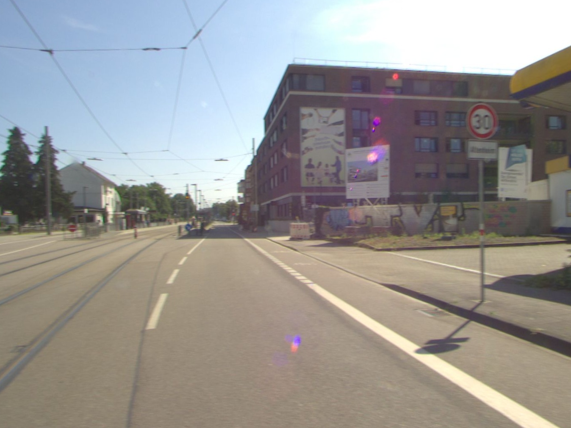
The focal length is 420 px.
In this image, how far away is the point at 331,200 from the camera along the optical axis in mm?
43546

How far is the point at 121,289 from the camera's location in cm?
980

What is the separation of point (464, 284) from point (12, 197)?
80.4 m

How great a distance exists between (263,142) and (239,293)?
64.1 meters

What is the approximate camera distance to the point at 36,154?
7505 centimetres

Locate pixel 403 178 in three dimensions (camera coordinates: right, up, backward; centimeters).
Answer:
(1340, 393, -4604)

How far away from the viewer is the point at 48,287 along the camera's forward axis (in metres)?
10.4

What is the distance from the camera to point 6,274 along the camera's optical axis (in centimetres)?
1360

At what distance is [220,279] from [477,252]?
9.67m

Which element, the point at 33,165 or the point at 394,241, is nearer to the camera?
the point at 394,241

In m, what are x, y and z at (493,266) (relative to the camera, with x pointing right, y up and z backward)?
(6.22, -1.51, -11.82)

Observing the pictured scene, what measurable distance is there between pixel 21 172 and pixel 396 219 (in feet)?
229

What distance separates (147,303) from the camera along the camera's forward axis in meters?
8.08

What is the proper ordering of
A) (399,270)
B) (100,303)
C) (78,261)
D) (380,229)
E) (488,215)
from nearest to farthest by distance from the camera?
(100,303), (399,270), (78,261), (488,215), (380,229)

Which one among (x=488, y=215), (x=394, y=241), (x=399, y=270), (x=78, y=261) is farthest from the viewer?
(x=488, y=215)

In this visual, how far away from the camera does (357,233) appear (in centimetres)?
2516

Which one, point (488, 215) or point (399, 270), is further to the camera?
point (488, 215)

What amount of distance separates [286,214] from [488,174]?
85.0 ft

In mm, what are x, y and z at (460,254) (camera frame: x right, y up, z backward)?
(6629, -1458, -15070)

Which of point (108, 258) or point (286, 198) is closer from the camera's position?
point (108, 258)

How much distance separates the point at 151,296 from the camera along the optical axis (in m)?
8.96

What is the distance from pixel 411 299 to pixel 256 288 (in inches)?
139

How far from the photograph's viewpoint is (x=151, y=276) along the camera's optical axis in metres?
11.9
